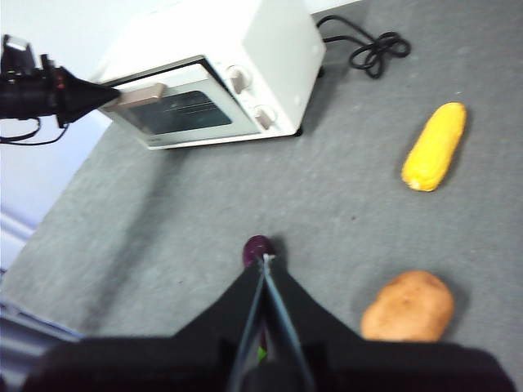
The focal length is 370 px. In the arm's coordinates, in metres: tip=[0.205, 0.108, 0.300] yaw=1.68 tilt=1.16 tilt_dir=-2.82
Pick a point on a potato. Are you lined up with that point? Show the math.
Potato: at (413, 309)
Where the gripper would land if lowered vertically: below the picture
Offset right in the picture ~ 0.033 m
Offset up in the picture ~ 0.078 m
Picture right, in the arm's axes = (cos(yaw), sin(yaw)) = (cos(1.68), sin(1.68)) = (-0.109, 0.994)
Picture up, in the arm's axes = (-sin(yaw), cos(yaw)) = (-0.994, -0.109)
Move = offset right * picture right + offset up * picture up = 0.033 * (-0.109, 0.994) + 0.078 * (-0.994, -0.109) = (-0.081, 0.024) m
Goal = tip + move = (0.205, 0.108) + (-0.081, 0.024) = (0.124, 0.132) m
Length of the move = sqrt((-0.081)**2 + 0.024**2) = 0.084 m
Lined up (within 0.02 m)? 0.084 >= 0.02, so no
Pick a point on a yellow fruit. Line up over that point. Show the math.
Yellow fruit: at (427, 162)
Where the gripper would land if lowered vertically: below the picture
Offset right in the picture ~ 0.091 m
Offset up in the picture ~ 0.243 m
Picture right, in the arm's axes = (cos(yaw), sin(yaw)) = (cos(1.68), sin(1.68)) = (-0.109, 0.994)
Picture up, in the arm's axes = (-sin(yaw), cos(yaw)) = (-0.994, -0.109)
Move = offset right * picture right + offset up * picture up = 0.091 * (-0.109, 0.994) + 0.243 * (-0.994, -0.109) = (-0.251, 0.064) m
Goal = tip + move = (0.205, 0.108) + (-0.251, 0.064) = (-0.046, 0.172) m
Length of the move = sqrt((-0.251)**2 + 0.064**2) = 0.259 m
Lined up already (within 0.02 m)? 0.259 >= 0.02, so no
